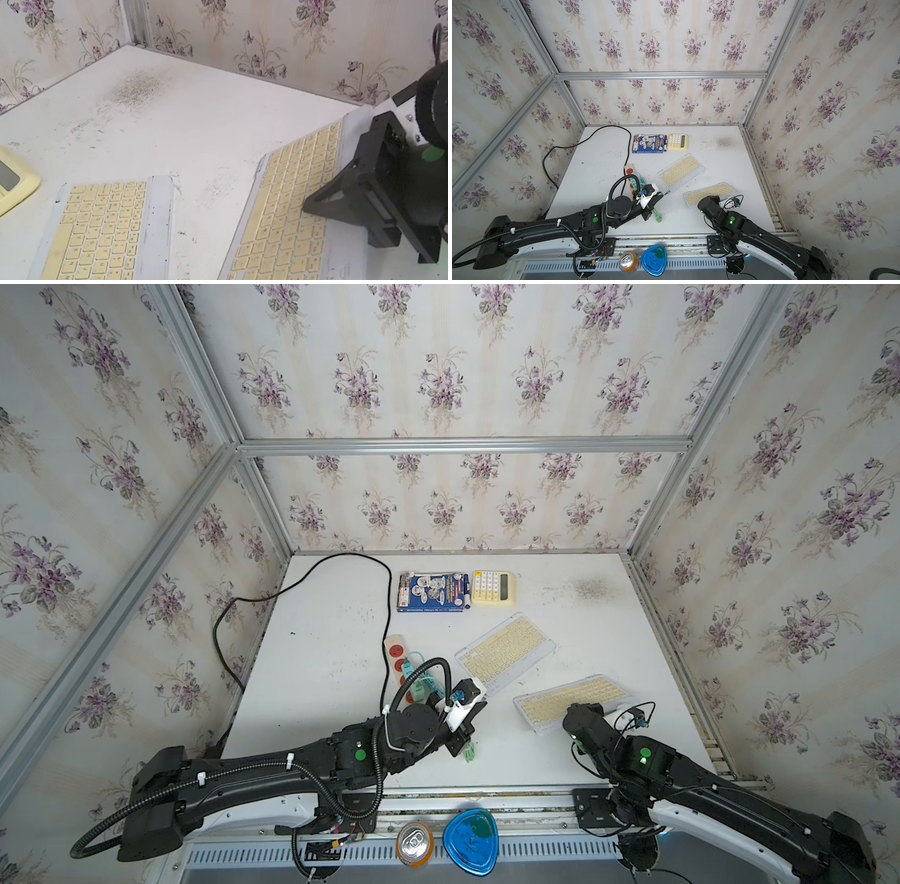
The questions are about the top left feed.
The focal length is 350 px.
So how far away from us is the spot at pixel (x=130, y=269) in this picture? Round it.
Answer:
35 cm
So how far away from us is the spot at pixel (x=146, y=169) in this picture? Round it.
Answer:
48 cm
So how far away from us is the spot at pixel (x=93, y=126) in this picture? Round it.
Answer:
57 cm
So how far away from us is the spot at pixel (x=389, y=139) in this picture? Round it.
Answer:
25 cm
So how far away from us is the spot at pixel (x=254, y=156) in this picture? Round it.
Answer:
49 cm
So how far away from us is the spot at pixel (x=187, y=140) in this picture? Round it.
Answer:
53 cm
